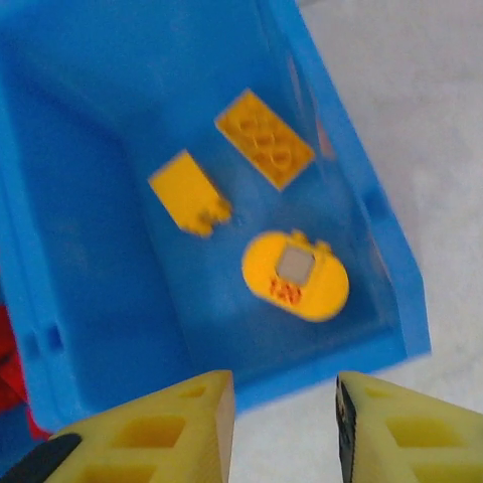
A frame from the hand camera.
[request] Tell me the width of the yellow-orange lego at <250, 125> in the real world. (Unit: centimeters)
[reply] about 3.3 cm
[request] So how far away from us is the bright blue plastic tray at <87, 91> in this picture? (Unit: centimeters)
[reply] about 25.0 cm
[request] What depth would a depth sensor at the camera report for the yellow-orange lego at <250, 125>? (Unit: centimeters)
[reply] about 25.6 cm
